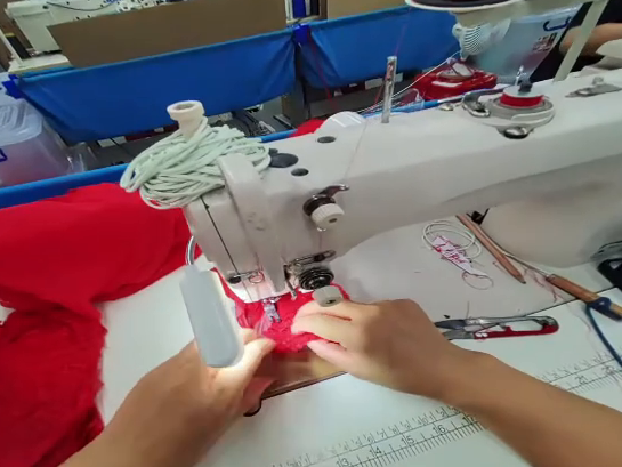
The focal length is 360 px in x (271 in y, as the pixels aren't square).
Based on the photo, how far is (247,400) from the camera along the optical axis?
257mm

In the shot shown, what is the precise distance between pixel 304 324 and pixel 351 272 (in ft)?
0.43

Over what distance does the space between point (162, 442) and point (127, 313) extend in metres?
0.20

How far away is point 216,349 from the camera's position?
0.680 feet

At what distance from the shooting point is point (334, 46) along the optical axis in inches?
64.61

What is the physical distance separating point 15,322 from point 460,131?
410 mm

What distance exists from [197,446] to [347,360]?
0.12 m

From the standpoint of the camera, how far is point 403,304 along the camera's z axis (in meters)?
0.28

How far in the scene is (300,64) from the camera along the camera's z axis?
1.69 m

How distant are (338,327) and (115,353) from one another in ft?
0.74

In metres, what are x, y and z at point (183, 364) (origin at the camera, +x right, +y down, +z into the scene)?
(-0.083, 0.114, 0.224)

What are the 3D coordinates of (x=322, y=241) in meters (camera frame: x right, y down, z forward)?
(0.006, 0.007, 0.213)

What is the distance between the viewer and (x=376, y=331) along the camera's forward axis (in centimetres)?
24.2

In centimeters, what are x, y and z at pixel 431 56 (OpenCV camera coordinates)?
(65.0, -128.4, 214.2)

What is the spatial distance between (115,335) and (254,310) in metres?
0.14

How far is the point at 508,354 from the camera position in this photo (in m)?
0.31

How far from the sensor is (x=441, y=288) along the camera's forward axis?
0.38 m

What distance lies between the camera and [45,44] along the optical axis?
58.98 inches
